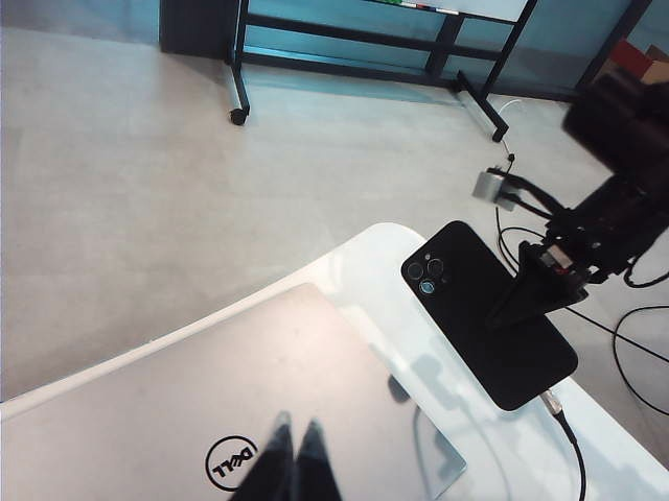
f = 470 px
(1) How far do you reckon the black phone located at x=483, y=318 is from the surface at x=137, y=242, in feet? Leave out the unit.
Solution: 3.8
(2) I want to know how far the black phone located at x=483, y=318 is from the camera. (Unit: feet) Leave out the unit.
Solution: 1.4
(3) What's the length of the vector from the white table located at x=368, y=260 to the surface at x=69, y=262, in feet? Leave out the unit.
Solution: 3.3
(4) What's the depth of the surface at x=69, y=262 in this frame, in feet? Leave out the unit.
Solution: 4.1
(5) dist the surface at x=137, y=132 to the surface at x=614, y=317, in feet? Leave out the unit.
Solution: 5.8
